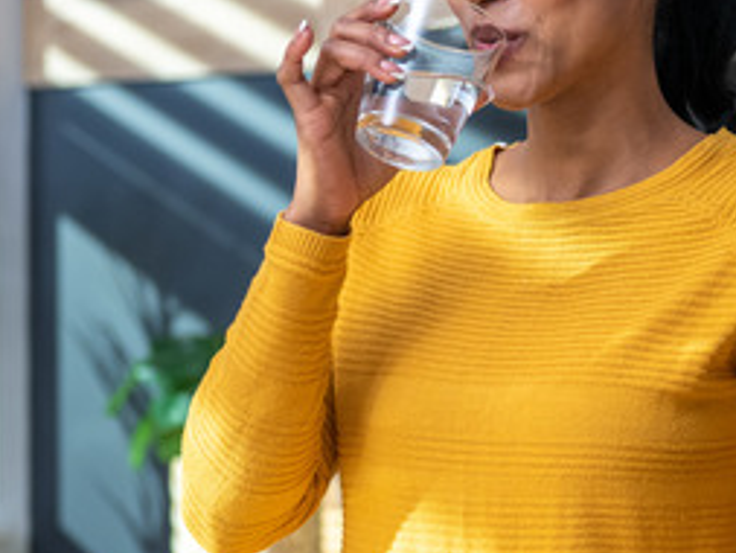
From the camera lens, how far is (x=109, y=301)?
3.79 metres

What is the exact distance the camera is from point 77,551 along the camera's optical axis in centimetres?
378

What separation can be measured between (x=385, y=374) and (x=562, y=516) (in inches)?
7.5

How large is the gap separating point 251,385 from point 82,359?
2.02 m

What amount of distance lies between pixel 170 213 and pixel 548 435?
80.4 inches

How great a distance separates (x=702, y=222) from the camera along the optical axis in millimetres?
1807

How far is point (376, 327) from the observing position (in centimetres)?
187

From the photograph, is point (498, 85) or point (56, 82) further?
point (56, 82)

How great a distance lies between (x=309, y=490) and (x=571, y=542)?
250mm

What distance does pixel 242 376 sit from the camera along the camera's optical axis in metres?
1.82

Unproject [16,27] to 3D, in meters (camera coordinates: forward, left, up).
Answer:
(3.81, 0.54, 0.38)

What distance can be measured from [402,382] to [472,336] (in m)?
0.06

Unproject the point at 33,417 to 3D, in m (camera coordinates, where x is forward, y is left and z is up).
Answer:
(3.84, 0.52, -0.22)

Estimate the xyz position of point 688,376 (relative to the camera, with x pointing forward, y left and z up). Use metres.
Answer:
(1.73, -0.23, -0.07)

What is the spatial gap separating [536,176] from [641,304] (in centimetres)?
17

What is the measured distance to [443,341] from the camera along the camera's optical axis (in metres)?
1.83

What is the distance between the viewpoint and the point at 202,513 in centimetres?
190

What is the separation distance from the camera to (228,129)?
367cm

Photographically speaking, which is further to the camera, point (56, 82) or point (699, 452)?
point (56, 82)

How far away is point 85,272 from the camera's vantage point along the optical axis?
12.5 feet
